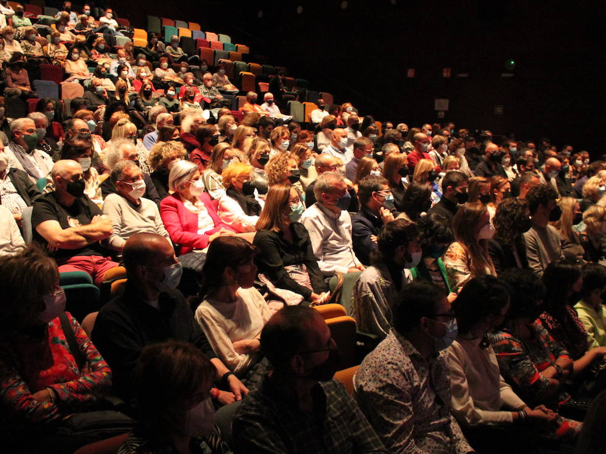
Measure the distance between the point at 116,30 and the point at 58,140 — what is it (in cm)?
624

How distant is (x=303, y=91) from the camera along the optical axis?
1263 cm

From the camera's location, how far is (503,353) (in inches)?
102

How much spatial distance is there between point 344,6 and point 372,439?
1440 centimetres

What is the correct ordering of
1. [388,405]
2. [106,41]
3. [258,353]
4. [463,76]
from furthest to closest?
[463,76]
[106,41]
[258,353]
[388,405]

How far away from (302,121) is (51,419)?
985 cm

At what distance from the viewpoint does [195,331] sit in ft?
7.66

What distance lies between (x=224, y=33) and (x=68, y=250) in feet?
46.4

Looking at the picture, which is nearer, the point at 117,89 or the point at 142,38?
the point at 117,89

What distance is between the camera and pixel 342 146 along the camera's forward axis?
766 cm

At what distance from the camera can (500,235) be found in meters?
4.34

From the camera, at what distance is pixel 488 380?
2372mm

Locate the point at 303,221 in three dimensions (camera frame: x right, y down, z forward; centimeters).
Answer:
(0, -4, 389)

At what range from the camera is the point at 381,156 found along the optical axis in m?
7.65

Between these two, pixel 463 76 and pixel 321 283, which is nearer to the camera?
pixel 321 283

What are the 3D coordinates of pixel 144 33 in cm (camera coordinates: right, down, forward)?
(-333, -407, 1241)

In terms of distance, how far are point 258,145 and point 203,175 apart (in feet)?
3.65

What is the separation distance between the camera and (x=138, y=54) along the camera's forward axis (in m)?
10.5

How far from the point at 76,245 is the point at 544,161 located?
9.38 metres

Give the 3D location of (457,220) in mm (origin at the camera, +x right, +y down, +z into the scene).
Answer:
(993, -43, 3866)

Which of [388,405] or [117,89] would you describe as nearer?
[388,405]

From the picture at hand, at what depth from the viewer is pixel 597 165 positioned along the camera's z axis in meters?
8.65

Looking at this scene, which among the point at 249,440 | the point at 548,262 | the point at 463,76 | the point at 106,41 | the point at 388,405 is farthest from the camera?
the point at 463,76
